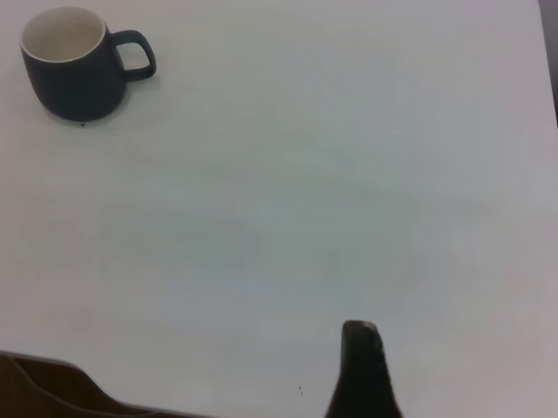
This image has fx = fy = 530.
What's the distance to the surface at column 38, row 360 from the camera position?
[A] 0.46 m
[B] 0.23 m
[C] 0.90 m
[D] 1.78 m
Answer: A
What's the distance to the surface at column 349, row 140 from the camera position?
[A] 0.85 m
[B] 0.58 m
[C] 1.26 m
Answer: B
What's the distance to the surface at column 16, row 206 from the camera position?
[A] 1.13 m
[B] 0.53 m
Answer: B
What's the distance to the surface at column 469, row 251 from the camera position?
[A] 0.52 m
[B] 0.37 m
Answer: A
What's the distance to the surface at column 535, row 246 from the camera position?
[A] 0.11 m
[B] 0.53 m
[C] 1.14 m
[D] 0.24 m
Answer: B
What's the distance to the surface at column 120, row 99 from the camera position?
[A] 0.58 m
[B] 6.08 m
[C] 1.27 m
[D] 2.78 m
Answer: A
